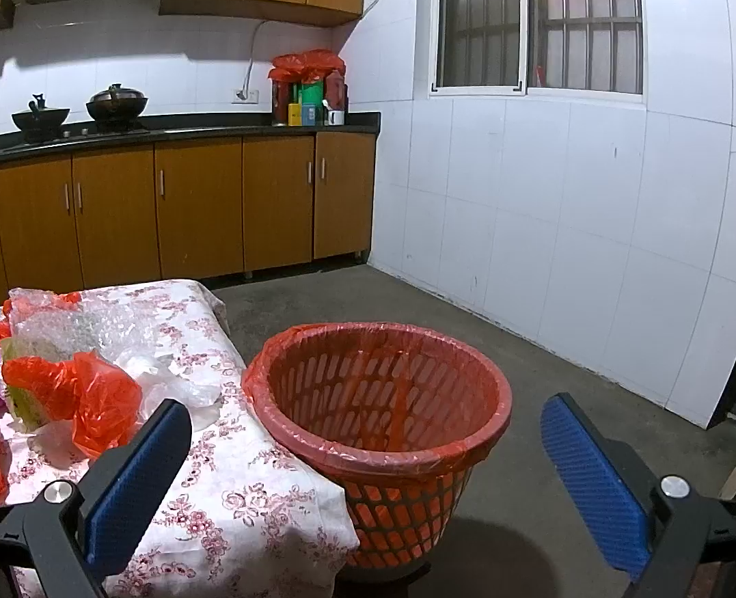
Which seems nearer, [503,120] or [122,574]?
[122,574]

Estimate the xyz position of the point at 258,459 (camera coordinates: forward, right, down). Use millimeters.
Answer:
(320, -89, 132)

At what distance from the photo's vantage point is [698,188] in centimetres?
94.0

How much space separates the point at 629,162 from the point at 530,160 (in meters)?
0.410

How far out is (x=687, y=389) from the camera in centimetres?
106.5

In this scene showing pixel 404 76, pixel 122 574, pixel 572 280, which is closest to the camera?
pixel 122 574

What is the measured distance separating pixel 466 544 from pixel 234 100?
2.390m

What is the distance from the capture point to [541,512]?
806 millimetres

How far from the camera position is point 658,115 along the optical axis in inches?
38.90

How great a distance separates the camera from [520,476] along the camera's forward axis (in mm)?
920

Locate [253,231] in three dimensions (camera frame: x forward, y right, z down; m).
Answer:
(1.972, -0.552, -0.324)

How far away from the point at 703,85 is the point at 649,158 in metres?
0.318

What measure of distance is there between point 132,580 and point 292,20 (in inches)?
105.87

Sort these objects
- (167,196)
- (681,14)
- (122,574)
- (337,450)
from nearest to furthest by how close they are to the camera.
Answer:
1. (122,574)
2. (337,450)
3. (681,14)
4. (167,196)

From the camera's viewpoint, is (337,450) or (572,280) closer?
(337,450)

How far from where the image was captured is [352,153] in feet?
6.956

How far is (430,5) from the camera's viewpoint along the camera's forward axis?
5.675 feet

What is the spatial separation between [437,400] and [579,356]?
1110mm

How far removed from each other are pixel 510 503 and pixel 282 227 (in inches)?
64.69

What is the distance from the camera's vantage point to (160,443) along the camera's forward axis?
9.2 cm

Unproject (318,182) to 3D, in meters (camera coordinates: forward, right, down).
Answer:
(2.072, -0.253, -0.590)

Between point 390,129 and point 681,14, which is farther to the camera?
point 390,129

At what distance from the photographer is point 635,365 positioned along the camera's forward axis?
123.0 centimetres
